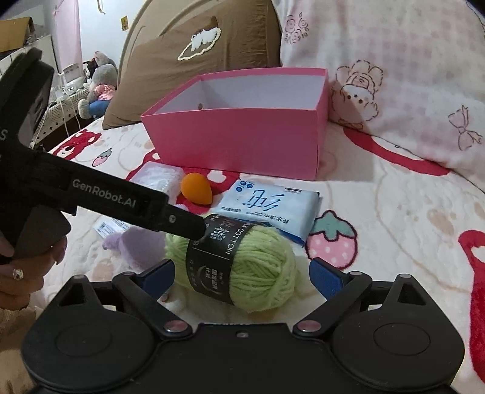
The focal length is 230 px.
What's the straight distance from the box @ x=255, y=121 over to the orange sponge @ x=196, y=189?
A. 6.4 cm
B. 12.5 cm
B
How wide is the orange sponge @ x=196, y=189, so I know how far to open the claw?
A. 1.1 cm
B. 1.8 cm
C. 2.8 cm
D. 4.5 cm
D
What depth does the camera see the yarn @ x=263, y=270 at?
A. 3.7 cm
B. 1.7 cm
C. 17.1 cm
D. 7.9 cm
C
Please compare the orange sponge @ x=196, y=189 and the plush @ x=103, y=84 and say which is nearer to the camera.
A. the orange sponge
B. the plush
A
